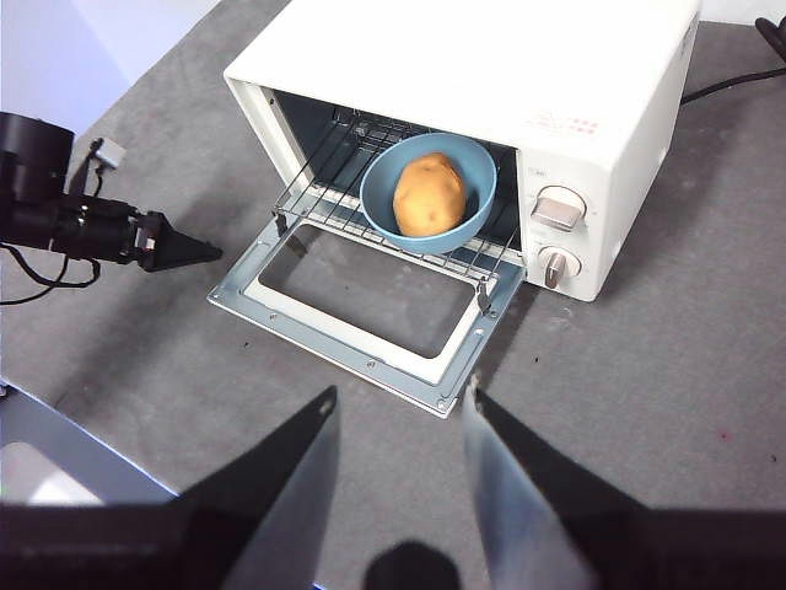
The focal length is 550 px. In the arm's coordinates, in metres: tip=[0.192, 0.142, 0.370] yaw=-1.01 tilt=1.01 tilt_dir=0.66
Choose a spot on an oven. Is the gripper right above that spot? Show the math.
Oven: pixel (491, 85)
Going straight down, the gripper lands: below the picture
Gap right in the picture ≈ 0.048 m
Gap up in the picture ≈ 0.318 m
Picture right, in the arm's axes = (cos(yaw), sin(yaw)) = (cos(-1.01), sin(-1.01)) = (0.532, -0.847)
Picture up, in the arm's axes = (-sin(yaw), cos(yaw)) = (0.847, 0.532)
Move = gap right * picture right + gap up * picture up = 0.048 * (0.532, -0.847) + 0.318 * (0.847, 0.532) = (0.295, 0.129) m
Target = tip + move = (0.192, 0.142) + (0.295, 0.129) = (0.487, 0.271) m
Distance to move = sqrt(0.295^2 + 0.129^2) = 0.322 m
Lined up (within 0.02 m)? 0.322 >= 0.02, so no
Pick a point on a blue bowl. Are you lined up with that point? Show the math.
Blue bowl: pixel (383, 188)
Going straight down, the gripper lands: below the picture
Gap right in the picture ≈ -0.053 m
Gap up in the picture ≈ 0.325 m
Picture right, in the arm's axes = (cos(yaw), sin(yaw)) = (cos(-1.01), sin(-1.01)) = (0.532, -0.847)
Picture up, in the arm's axes = (-sin(yaw), cos(yaw)) = (0.847, 0.532)
Move = gap right * picture right + gap up * picture up = -0.053 * (0.532, -0.847) + 0.325 * (0.847, 0.532) = (0.247, 0.218) m
Target = tip + move = (0.192, 0.142) + (0.247, 0.218) = (0.439, 0.360) m
Distance to move = sqrt(0.247^2 + 0.218^2) = 0.329 m
Lined up (within 0.02 m)? 0.329 >= 0.02, so no
